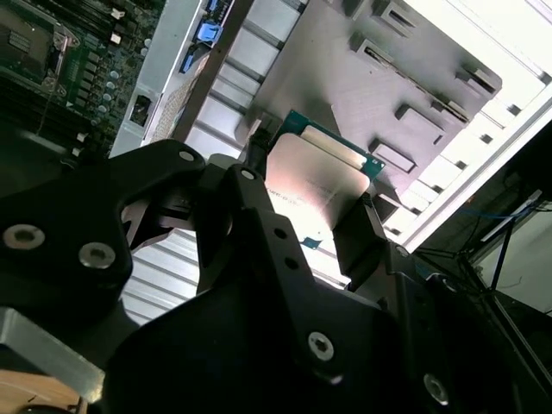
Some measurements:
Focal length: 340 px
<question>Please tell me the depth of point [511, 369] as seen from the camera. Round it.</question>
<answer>The camera is 0.09 m from point [511, 369].</answer>
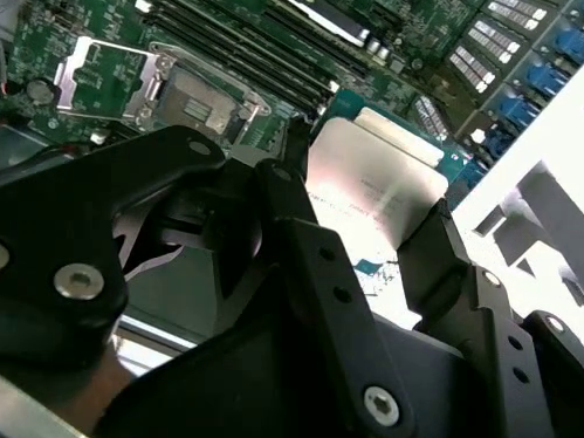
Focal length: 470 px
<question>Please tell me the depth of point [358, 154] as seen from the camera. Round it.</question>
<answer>The camera is 0.15 m from point [358, 154].</answer>
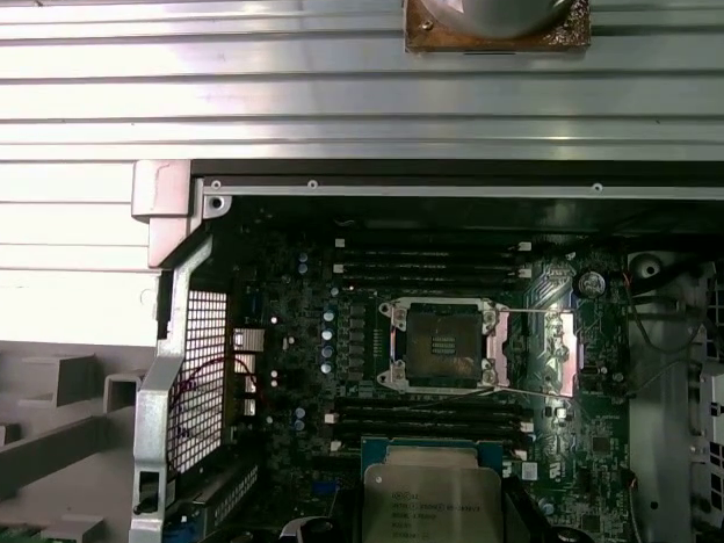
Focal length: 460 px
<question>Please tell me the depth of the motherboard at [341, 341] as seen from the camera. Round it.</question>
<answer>The camera is 0.36 m from the motherboard at [341, 341].</answer>
